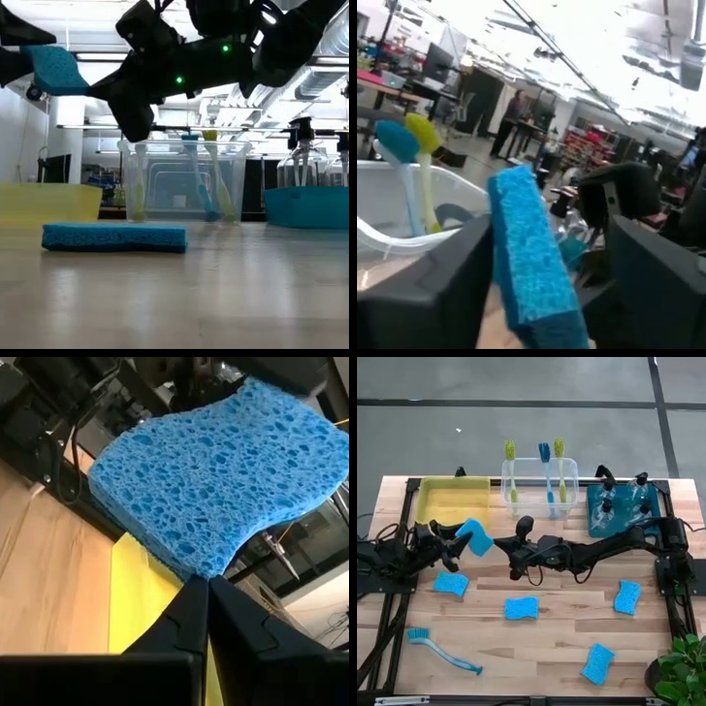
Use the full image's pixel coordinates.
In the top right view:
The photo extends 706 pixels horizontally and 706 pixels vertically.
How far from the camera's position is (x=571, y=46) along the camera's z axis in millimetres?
5091

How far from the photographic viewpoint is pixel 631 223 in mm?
99

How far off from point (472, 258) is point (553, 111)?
5218 millimetres

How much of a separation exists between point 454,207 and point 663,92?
5.035 metres

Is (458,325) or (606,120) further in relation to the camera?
(606,120)

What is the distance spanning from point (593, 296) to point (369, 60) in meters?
3.939

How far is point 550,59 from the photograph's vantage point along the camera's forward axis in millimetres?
5163

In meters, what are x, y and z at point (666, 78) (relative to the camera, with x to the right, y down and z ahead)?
(2.085, -1.486, 4.843)

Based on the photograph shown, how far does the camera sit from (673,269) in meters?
0.069

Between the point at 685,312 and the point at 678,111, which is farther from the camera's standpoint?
the point at 678,111

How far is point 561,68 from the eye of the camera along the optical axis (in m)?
5.163

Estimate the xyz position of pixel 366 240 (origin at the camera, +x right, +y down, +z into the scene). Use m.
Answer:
(-0.136, 0.055, 0.256)

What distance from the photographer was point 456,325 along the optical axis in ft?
0.218

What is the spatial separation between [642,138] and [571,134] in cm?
112.3

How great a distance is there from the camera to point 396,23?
14.305ft

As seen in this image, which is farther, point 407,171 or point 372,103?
point 372,103

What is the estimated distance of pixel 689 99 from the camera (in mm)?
4747
